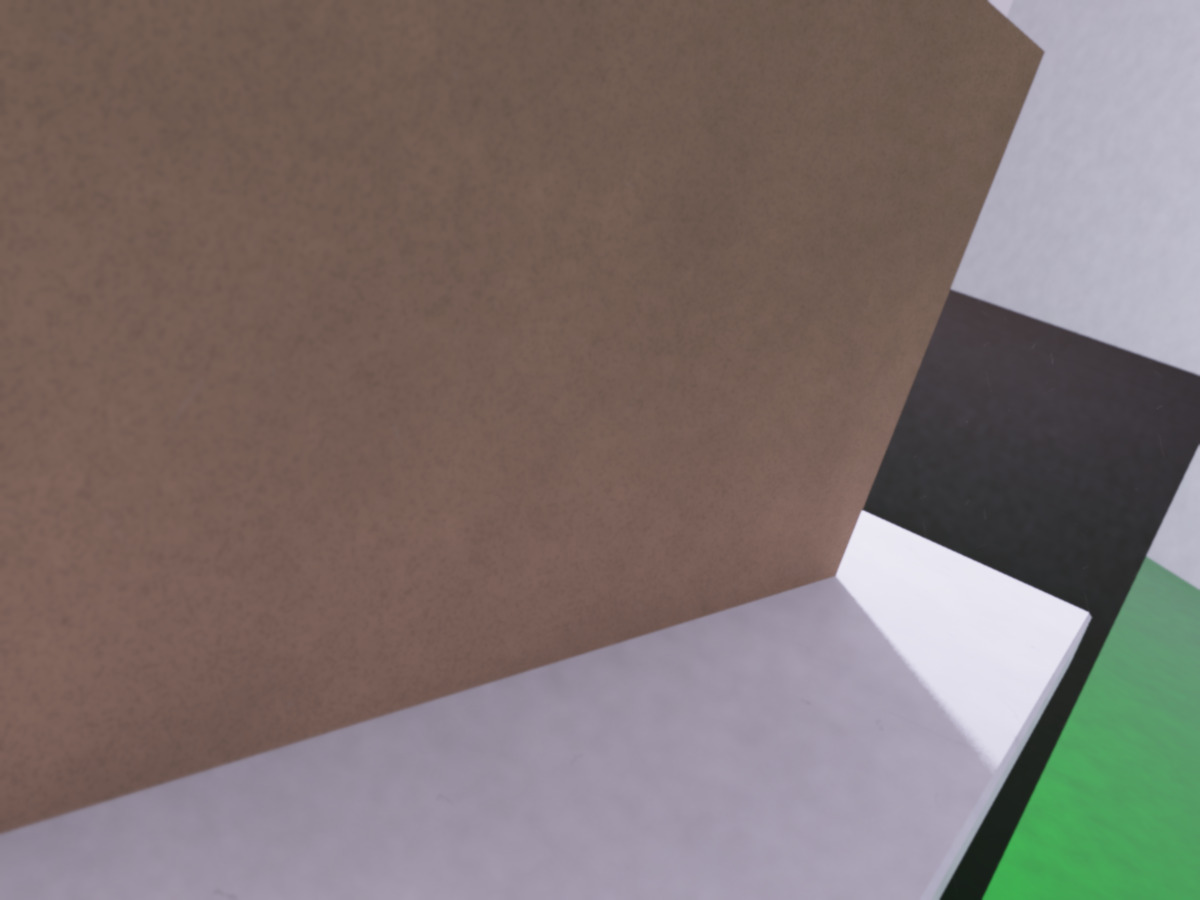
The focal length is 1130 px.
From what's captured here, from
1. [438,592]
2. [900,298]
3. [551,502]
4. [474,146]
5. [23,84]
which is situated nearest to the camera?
[23,84]

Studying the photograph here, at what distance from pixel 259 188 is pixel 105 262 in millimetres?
28

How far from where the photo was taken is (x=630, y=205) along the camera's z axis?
265 mm

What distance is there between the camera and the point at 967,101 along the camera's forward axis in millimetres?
387

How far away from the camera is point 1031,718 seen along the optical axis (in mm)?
401

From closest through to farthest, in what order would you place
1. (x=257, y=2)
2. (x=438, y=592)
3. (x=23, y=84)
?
(x=23, y=84) → (x=257, y=2) → (x=438, y=592)

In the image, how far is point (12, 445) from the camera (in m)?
0.171

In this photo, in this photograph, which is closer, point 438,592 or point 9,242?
point 9,242

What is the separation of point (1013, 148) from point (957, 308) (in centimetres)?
447.8

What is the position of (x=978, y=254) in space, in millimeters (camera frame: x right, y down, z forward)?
(1635, -845, 4898)

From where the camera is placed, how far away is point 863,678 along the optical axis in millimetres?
384

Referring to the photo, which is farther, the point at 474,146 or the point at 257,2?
the point at 474,146

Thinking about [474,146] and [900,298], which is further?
[900,298]

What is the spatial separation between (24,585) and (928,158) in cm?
30.9

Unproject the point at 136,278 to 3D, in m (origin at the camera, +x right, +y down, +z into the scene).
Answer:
(-0.072, -0.027, 0.176)

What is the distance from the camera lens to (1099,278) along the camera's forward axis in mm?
4175

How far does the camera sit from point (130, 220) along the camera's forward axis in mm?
171

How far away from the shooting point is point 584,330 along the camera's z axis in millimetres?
271

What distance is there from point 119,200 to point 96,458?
42 mm

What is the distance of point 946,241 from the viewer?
424mm

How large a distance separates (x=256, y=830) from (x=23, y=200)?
4.96 inches

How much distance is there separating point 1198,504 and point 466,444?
381.2 cm

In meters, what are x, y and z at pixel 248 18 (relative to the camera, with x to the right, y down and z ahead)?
(-0.054, -0.066, 0.173)
